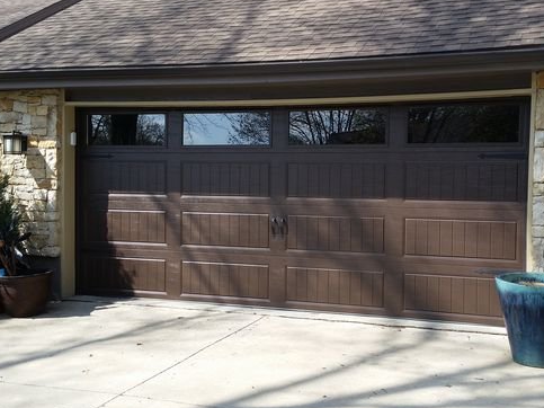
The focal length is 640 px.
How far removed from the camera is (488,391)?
14.4 feet

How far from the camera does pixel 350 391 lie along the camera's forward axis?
439 cm

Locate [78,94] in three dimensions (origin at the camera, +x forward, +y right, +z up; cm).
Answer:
(744, -221, 126)

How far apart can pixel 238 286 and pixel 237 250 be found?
40 centimetres

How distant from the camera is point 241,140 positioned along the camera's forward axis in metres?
7.06

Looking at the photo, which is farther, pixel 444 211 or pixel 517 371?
pixel 444 211

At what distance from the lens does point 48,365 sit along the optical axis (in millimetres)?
5113

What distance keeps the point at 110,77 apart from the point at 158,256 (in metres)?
2.05

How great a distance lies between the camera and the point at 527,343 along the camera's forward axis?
486cm

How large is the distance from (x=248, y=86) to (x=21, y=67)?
252 centimetres

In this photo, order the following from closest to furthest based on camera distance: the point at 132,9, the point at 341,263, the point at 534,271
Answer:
the point at 534,271 < the point at 341,263 < the point at 132,9

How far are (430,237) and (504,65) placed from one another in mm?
1796

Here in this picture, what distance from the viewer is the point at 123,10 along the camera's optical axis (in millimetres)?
8580

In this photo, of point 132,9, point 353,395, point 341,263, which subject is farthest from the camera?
point 132,9

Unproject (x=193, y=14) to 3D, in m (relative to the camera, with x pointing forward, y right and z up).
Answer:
(7.91, -0.96, 2.33)

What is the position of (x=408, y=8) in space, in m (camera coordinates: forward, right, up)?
(6.69, 1.44, 2.07)

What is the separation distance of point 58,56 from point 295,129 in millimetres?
2805

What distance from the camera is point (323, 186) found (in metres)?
6.70

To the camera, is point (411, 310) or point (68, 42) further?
point (68, 42)

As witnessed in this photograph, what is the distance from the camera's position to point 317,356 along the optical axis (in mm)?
5218

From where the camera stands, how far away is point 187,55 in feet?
21.8

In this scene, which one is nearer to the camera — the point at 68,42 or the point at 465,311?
the point at 465,311

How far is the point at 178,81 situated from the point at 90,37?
1.82 meters
